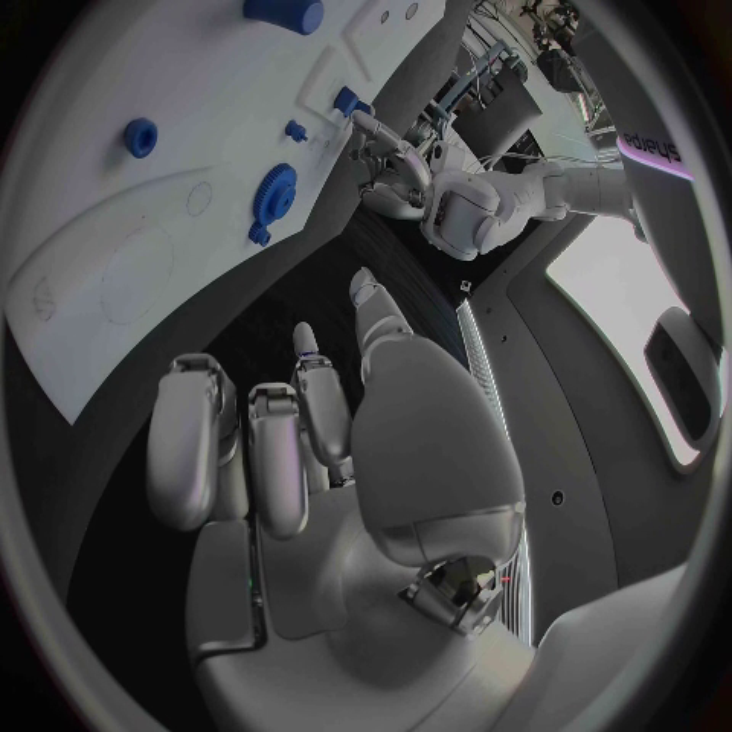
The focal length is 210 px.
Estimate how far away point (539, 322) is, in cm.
170.2
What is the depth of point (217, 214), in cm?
13.3
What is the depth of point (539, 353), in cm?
158.6
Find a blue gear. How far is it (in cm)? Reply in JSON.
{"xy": [275, 197], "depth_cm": 17.3}
